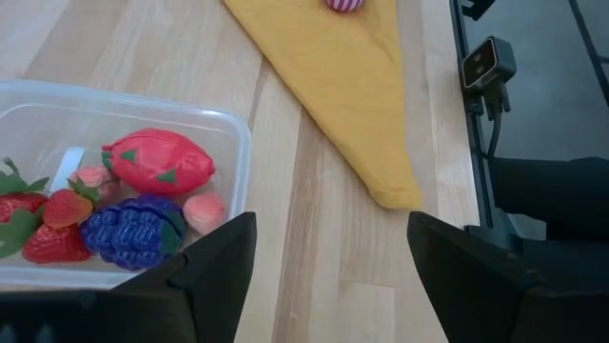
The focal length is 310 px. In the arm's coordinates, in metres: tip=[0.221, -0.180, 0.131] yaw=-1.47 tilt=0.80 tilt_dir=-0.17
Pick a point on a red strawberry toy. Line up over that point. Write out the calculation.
Red strawberry toy: pixel (22, 201)
Going straight down, the gripper lands at: (273, 271)
Offset right in the picture ≈ -0.161 m
Offset up in the picture ≈ 0.034 m
Picture right, in the arm's axes = (cos(yaw), sin(yaw)) = (cos(-1.47), sin(-1.47)) = (0.101, -0.995)
Picture up, in the arm's axes = (-sin(yaw), cos(yaw)) = (0.995, 0.101)
Move = offset right × picture right + offset up × picture up = -0.161 × (0.101, -0.995) + 0.034 × (0.995, 0.101) = (0.018, 0.164) m
New position = tip + move = (0.221, -0.180) + (0.018, 0.164) = (0.239, -0.016) m
Distance to move = √(0.018² + 0.164²) = 0.165 m
Lined up to begin with (within 0.02 m)? 0.165 ≥ 0.02, so no
